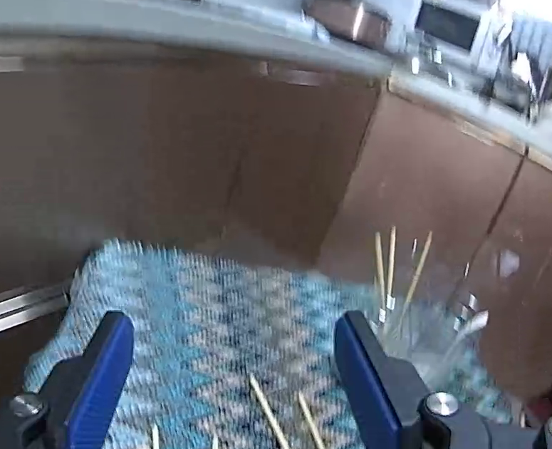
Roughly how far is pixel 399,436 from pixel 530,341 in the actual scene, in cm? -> 132.1 centimeters
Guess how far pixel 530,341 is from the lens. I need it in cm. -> 112.2 centimeters
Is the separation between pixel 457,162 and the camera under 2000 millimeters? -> yes
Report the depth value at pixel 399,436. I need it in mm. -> 77 millimeters
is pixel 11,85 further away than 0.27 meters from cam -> yes
